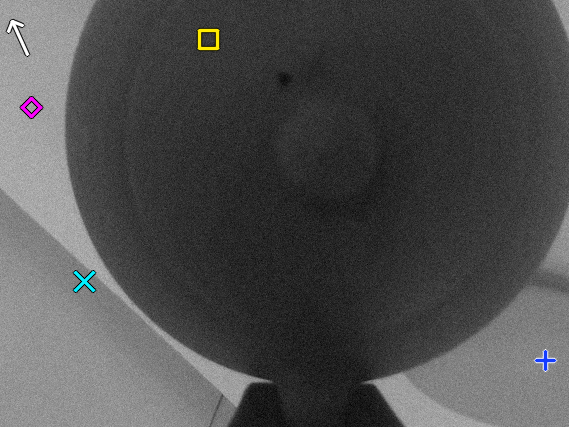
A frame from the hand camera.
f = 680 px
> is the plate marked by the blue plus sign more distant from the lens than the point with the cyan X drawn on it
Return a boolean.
false
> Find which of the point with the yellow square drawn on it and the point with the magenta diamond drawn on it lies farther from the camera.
the point with the magenta diamond drawn on it
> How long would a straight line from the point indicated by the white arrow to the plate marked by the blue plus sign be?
about 23 centimeters
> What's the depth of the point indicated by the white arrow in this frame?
about 24 centimeters
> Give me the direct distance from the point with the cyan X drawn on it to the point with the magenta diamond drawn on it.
about 9 centimeters
